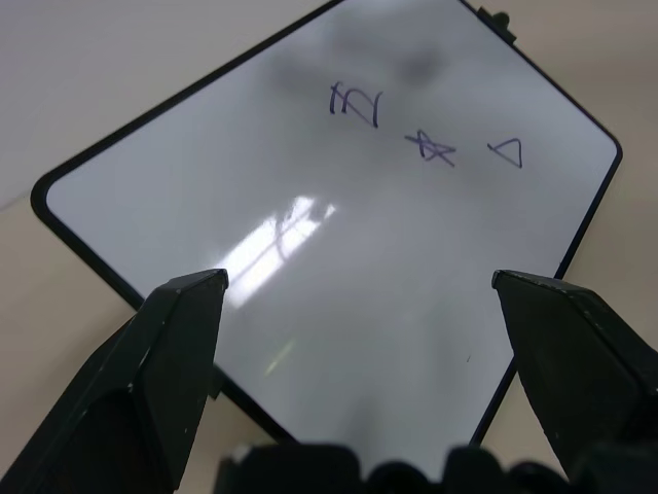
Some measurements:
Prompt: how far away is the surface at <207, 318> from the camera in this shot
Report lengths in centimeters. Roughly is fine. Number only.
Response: 9

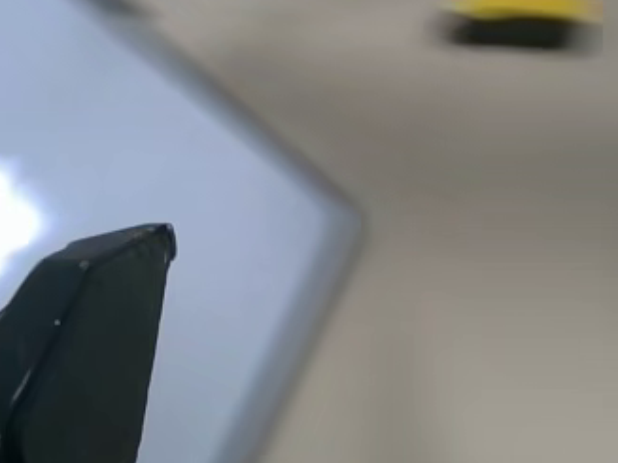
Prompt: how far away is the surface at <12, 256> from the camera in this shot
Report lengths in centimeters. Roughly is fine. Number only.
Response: 19

